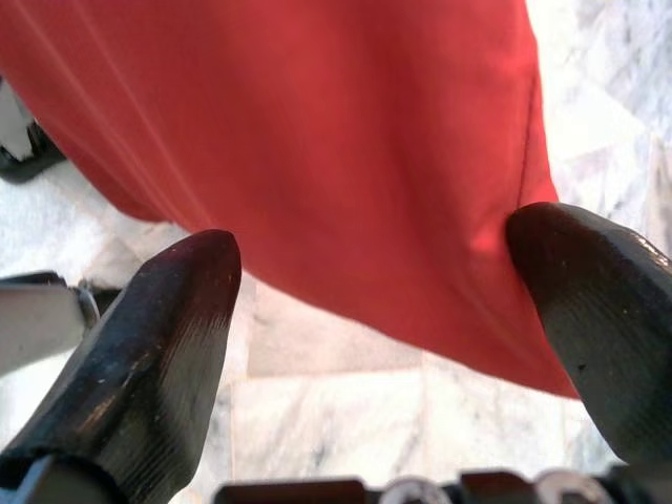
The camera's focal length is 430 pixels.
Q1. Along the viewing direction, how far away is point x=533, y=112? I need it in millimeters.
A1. 98 millimeters.

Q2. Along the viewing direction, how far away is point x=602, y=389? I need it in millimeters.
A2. 74 millimeters.

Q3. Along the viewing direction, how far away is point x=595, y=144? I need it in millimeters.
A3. 930 millimeters.

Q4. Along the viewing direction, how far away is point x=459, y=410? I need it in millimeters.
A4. 764 millimeters.

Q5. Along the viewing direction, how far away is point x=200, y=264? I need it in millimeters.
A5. 75 millimeters.

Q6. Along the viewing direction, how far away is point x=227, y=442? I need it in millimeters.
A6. 682 millimeters.

